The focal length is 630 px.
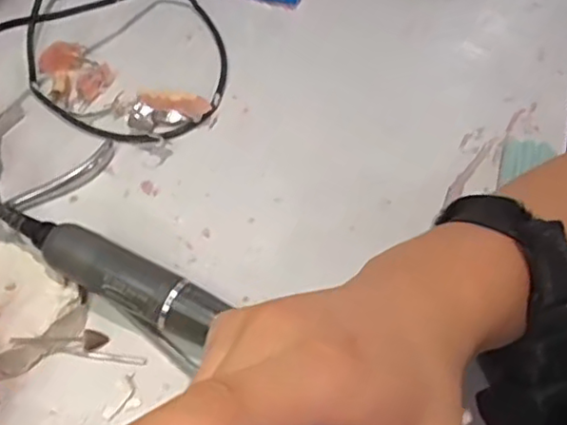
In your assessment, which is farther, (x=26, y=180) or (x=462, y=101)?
(x=462, y=101)

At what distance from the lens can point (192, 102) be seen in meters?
0.418

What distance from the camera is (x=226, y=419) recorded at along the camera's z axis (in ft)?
0.502

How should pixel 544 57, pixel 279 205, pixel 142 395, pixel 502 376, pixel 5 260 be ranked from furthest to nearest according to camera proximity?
pixel 544 57 > pixel 279 205 > pixel 5 260 > pixel 142 395 > pixel 502 376

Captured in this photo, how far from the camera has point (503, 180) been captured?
1.280 feet

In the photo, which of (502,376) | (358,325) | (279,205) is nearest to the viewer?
(358,325)

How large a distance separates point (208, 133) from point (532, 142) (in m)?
0.215

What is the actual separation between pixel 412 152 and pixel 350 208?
0.069 meters

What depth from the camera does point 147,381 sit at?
0.310 meters

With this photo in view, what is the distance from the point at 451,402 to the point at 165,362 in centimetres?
15.9

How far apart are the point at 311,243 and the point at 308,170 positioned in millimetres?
56

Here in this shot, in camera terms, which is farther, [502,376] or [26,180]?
[26,180]

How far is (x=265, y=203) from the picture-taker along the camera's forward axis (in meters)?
0.382

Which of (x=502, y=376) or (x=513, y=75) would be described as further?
(x=513, y=75)

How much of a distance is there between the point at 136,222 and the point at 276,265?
86 millimetres

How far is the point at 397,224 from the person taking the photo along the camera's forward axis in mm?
362

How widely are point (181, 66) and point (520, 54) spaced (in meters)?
0.257

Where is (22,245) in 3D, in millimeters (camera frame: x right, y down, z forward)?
(-141, 18, 348)

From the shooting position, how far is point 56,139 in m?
0.415

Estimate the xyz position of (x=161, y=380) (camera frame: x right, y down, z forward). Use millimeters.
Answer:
(-59, 82, 311)

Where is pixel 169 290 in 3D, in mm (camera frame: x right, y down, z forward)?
(-56, 39, 316)

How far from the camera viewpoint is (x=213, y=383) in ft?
0.526

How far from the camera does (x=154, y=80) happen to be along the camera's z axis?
45.4cm
